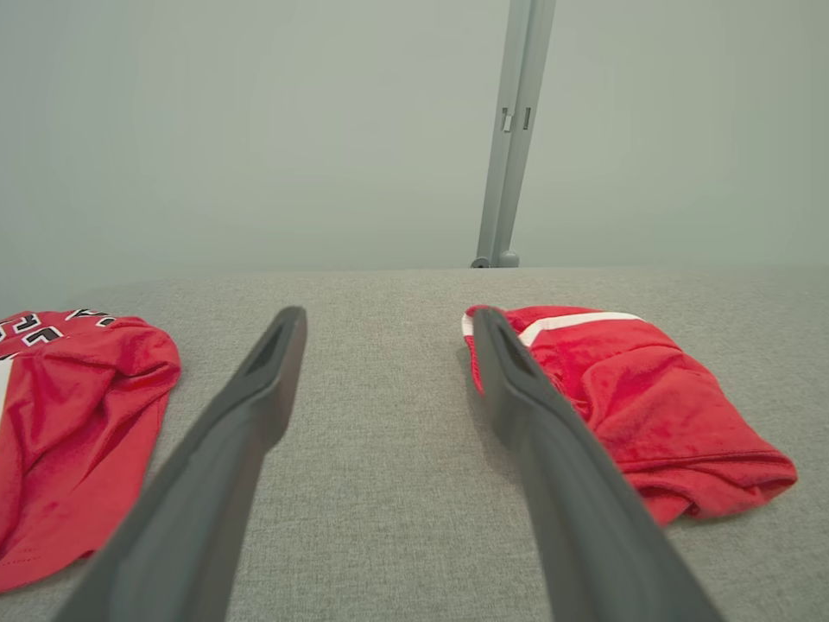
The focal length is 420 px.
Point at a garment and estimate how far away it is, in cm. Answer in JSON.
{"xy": [705, 472], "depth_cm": 22.2}
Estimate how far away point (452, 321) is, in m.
0.378
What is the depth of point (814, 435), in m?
0.271
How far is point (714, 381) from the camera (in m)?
0.262
